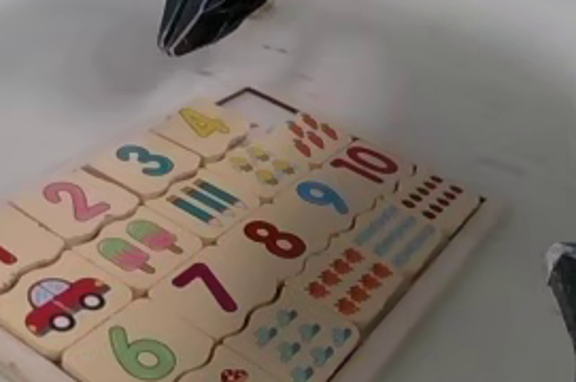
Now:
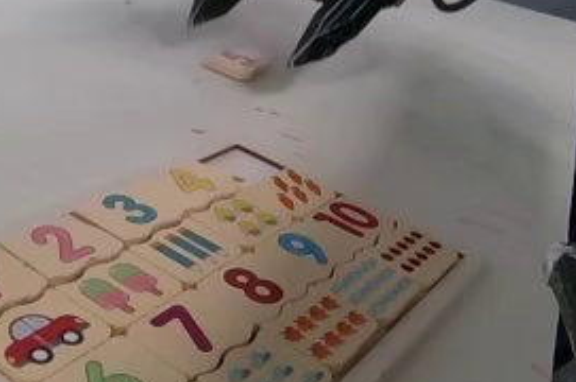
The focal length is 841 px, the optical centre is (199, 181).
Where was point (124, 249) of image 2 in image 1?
[140, 204]
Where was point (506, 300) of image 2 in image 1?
[529, 245]
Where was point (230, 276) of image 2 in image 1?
[251, 230]
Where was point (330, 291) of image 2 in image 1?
[353, 243]
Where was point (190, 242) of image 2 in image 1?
[207, 195]
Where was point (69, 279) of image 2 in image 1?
[85, 238]
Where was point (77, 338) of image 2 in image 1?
[98, 302]
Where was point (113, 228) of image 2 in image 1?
[129, 181]
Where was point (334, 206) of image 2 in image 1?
[352, 151]
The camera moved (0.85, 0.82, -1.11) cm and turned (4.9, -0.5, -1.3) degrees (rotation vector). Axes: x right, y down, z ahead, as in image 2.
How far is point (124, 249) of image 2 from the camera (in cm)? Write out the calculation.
Same point in image 1: (140, 204)
Lens distortion: small
Without the rotation = (140, 204) rotated by (-4.9, 0.5, 1.3) degrees = (146, 275)
Shift in y = 275 - 249 = 26 px
Pixels from centre = 275 - 181 = 94 px
Depth = (focal length · move down - pixels from centre · move ahead) / shift = (841 · 0.82 - 94 · (-1.11)) / 26 = (689.62 - (-104.34)) / 26 = 793.96 / 26 = 30.5 cm
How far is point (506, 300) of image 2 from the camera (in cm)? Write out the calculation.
Same point in image 1: (529, 245)
Lens distortion: small
Without the rotation = (529, 245) rotated by (-4.9, 0.5, 1.3) degrees = (539, 326)
Shift in x = 539 - 506 = 33 px
Pixels from centre = 539 - 199 = 340 px
Depth = (focal length · move right - pixels from centre · move ahead) / shift = (841 · 0.85 - 340 · (-1.11)) / 33 = (714.85 - (-377.4)) / 33 = 1092.25 / 33 = 33.1 cm
